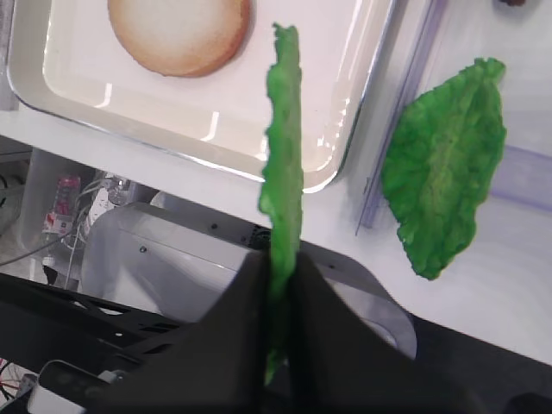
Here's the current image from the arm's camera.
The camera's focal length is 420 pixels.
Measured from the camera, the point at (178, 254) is 59.1cm away.
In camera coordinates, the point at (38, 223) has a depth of 106.6cm.
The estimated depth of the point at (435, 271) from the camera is 20.3cm.
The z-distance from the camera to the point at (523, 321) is 28.4cm.
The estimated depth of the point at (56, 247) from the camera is 106.1cm.
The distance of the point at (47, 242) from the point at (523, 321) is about 106.9cm.
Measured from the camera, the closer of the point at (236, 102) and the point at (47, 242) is the point at (236, 102).
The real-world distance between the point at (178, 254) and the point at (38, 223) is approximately 66.3cm.
